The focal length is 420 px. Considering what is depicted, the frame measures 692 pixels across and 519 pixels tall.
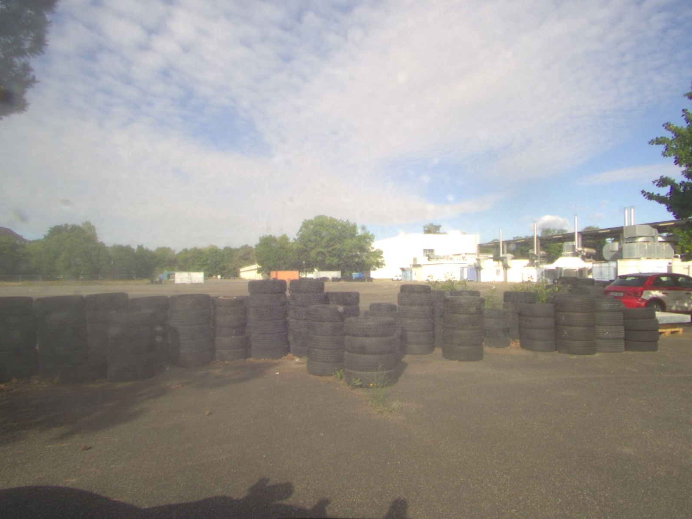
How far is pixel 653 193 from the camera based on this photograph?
12.2 metres

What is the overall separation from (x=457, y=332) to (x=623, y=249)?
5355 cm

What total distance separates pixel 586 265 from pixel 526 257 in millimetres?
19740

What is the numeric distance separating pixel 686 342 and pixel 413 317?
6703mm

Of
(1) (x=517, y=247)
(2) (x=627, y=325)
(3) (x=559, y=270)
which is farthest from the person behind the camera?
(1) (x=517, y=247)

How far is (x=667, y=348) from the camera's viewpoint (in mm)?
8930

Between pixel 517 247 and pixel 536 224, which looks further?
pixel 517 247

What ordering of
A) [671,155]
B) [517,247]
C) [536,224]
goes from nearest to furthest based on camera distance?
1. [671,155]
2. [536,224]
3. [517,247]

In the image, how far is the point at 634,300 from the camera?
13560 millimetres

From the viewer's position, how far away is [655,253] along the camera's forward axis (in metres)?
49.9

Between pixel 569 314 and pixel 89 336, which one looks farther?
pixel 569 314

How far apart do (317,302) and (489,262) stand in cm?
7721

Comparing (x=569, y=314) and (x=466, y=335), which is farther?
(x=569, y=314)

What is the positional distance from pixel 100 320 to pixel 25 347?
1.09 m

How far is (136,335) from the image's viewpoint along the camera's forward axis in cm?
574

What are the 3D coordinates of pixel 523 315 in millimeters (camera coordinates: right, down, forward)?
(3556, 1089, 8703)

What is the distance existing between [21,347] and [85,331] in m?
0.84

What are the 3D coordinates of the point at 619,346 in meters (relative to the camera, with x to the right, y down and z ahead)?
(5.13, 1.57, 8.21)

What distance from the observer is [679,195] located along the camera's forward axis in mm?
11149

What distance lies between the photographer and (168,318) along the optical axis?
22.2 feet

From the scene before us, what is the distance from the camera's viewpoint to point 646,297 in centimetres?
1344

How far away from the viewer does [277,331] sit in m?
7.17

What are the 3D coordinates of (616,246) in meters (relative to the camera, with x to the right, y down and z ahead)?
(34.19, -1.58, 55.57)
